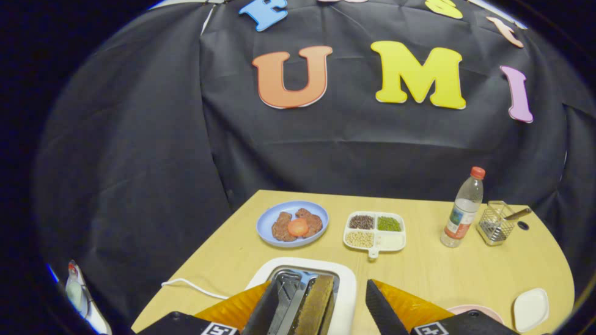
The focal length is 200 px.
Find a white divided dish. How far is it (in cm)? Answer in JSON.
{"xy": [388, 239], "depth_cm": 47.1}
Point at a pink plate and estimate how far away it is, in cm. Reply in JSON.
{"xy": [461, 308], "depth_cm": 23.6}
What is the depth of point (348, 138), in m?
0.721
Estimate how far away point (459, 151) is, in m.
0.640
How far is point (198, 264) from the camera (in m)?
0.402
